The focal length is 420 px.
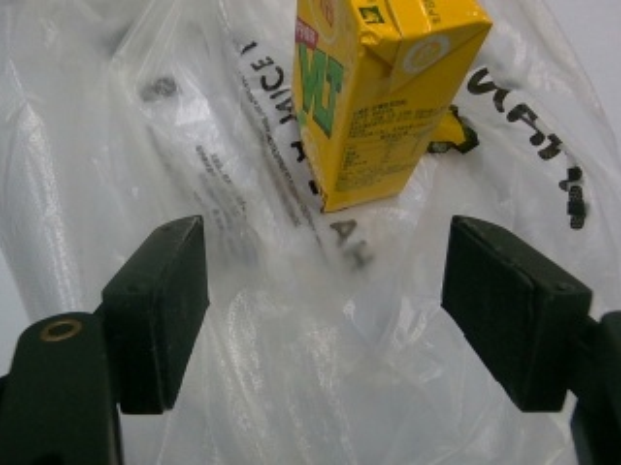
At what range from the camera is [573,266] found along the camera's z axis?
178 millimetres

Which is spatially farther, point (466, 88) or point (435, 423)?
point (466, 88)

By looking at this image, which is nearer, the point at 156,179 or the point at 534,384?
the point at 534,384

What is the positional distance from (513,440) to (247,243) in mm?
133

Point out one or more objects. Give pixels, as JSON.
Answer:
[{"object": "clear plastic bag", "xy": [66, 165]}]

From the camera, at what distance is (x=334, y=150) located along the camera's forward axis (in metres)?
0.164

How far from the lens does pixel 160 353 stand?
0.071 m

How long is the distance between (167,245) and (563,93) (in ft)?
0.598

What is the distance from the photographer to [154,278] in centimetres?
7.3

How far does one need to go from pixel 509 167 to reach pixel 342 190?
8.7cm

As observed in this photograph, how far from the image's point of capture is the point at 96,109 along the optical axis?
0.674 ft

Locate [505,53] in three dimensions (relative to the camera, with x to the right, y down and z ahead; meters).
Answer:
(0.090, -0.083, 0.196)

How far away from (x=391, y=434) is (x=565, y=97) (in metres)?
0.159

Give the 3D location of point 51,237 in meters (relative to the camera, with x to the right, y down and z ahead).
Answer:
(-0.082, 0.002, 0.131)

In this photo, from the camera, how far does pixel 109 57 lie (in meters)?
0.215

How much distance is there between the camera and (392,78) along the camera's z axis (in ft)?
0.430

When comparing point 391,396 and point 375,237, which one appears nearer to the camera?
point 391,396

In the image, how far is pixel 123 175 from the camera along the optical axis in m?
0.196
